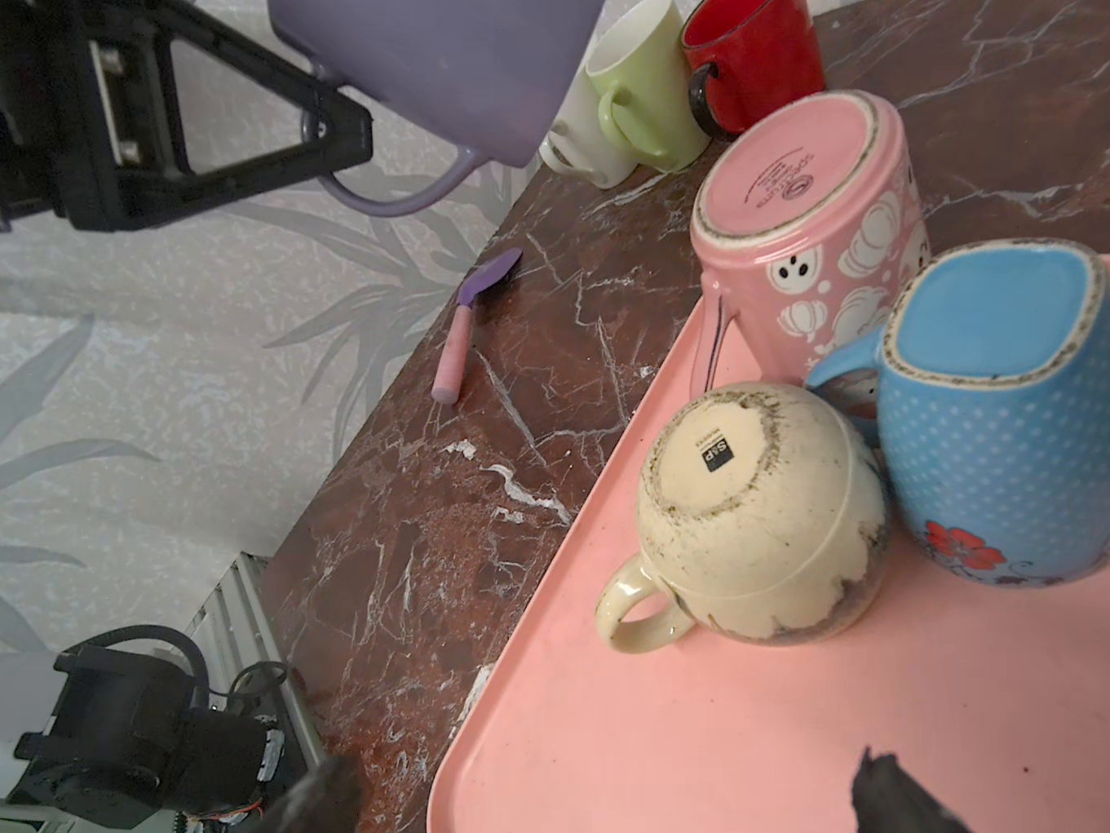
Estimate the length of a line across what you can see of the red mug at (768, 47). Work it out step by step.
Real span ≈ 9.2 cm
Opposite edges: (690, 65), (816, 37)
Span in pixels = √((816 - 690)² + (65 - 37)²) = 129 px
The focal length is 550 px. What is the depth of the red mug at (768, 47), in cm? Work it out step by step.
Distance from the camera = focal length · real span / span in pixels = 550 · 9.2 / 129 = 39.2 cm
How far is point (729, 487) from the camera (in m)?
0.20
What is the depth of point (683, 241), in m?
0.45
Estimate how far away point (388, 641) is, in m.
0.43
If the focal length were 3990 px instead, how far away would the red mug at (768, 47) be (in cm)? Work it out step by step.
Distance from the camera = focal length · real span / span in pixels = 3990 · 9.2 / 129 = 284.6 cm
